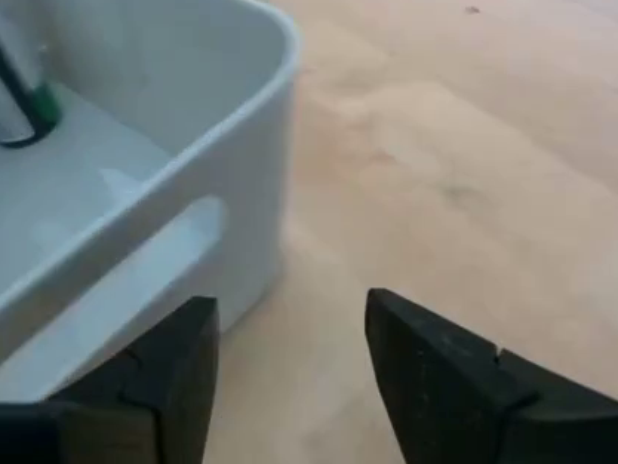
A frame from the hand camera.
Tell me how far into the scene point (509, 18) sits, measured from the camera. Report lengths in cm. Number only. 25.0
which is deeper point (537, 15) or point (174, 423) point (537, 15)
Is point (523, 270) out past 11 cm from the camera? yes
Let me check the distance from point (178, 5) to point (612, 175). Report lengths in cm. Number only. 16.4
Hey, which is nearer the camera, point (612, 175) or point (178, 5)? point (178, 5)
